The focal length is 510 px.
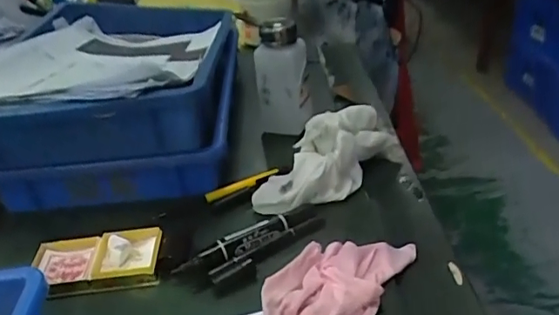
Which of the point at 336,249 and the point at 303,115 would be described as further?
the point at 303,115

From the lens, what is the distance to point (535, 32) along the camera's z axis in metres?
1.863

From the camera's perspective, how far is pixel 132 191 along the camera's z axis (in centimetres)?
48.9

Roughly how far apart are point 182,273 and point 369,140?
236mm

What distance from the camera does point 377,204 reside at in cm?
47.4

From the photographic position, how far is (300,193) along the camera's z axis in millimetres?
462

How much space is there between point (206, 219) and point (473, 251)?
1.105 metres

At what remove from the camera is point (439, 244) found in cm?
43.6

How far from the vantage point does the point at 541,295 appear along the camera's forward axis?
4.080 ft

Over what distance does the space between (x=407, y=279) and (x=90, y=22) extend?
1.705 ft

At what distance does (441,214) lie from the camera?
60.04 inches

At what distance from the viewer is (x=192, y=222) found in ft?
1.548

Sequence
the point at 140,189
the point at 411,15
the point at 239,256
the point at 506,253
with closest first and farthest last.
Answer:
the point at 239,256 → the point at 140,189 → the point at 506,253 → the point at 411,15

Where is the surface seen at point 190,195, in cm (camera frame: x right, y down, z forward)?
(-8.7, 3.7, 49.8)

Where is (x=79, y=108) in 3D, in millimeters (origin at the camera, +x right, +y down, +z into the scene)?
(-170, -42, 431)

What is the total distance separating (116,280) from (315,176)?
0.635 ft

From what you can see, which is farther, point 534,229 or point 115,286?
point 534,229

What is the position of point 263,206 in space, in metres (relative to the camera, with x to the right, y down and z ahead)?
(-0.015, 0.046, 0.472)

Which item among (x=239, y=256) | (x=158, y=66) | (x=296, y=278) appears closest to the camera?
(x=296, y=278)

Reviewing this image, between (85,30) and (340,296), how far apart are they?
1.661 feet

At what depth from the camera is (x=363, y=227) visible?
0.443 m

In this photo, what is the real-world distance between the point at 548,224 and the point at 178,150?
1.304 meters

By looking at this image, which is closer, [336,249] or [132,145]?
[336,249]
